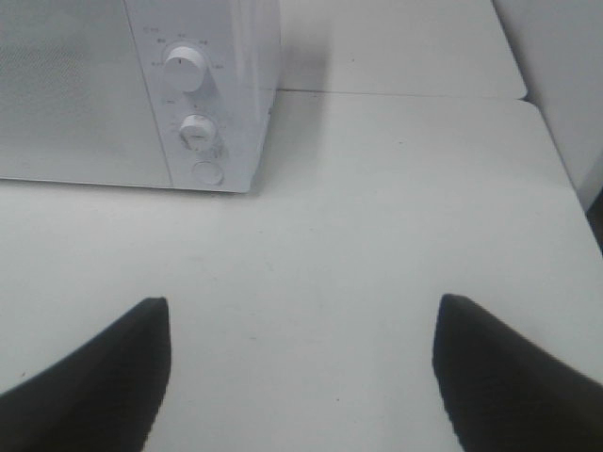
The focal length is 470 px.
Input: Please report the distance between the lens and the point at (x=61, y=195).
Output: 23.2 inches.
Input: i need the depth for the point at (x=155, y=285)
Output: 19.6 inches.
Input: How far does the camera sit from the point at (x=424, y=404)?
Output: 16.1 inches.
Input: How far does the camera sit from the point at (x=433, y=278)?
Output: 19.7 inches.
Input: What depth would a depth sensor at the camera report for the point at (x=590, y=181)?
Output: 22.7 inches.
Input: Estimate the camera's range to the point at (x=170, y=14).
Output: 16.1 inches.
Input: From the camera, how far is the point at (x=323, y=137)?
Output: 26.3 inches.
Input: How far does the point at (x=424, y=404) sit from the point at (x=590, y=181)?
Output: 14.1 inches.
